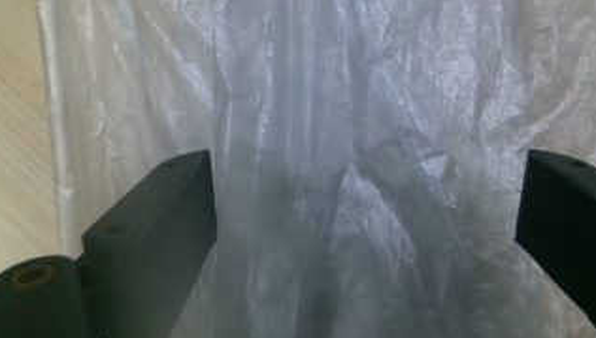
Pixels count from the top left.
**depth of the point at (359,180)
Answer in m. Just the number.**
0.127

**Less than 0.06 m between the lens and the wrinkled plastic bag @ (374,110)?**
no

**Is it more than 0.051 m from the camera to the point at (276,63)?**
yes

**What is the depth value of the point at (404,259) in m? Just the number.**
0.126

